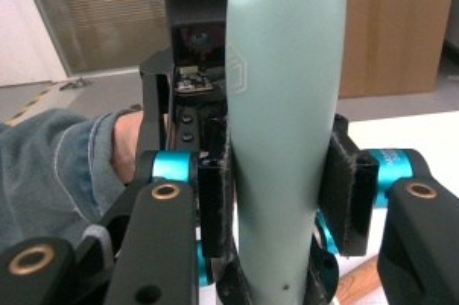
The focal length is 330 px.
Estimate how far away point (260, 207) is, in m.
0.087
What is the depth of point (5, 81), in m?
2.717
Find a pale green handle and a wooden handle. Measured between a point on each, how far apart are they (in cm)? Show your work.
Pale green handle: at (286, 5), depth ≈ 6.7 cm
Wooden handle: at (360, 281), depth ≈ 28.9 cm
Gap across the image ≈ 18.9 cm
Depth gap = 28.9 - 6.7 = 22.2 cm
Straight-line distance = √(gap across the image² + depth gap²) = √(18.9² + 22.2²) = 29.2 cm
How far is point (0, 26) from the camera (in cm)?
248.6
